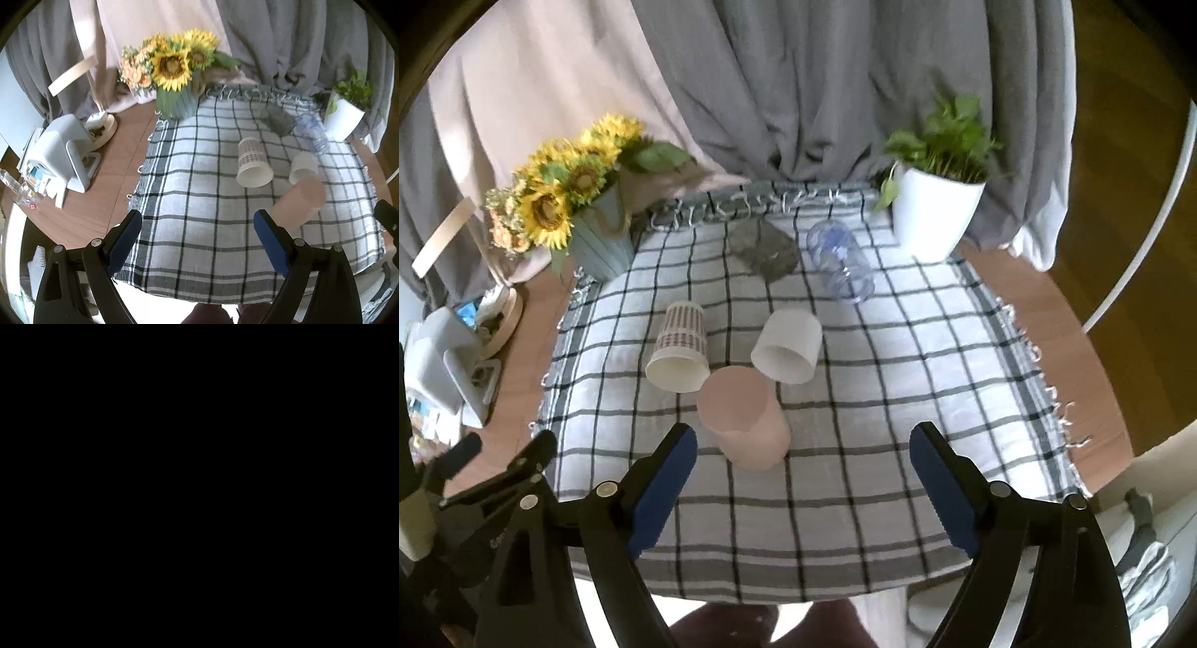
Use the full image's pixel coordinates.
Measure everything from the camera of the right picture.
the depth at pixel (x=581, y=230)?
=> It's roughly 35.5cm from the lens.
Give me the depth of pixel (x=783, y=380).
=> Somewhere near 34.9cm.
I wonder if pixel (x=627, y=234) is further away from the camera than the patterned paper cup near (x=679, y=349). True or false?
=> True.
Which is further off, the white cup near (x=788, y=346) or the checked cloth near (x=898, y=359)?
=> Probably the checked cloth.
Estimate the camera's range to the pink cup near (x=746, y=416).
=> It's 22.0cm away.
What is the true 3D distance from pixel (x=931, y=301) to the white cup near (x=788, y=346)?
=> Around 24.1cm.
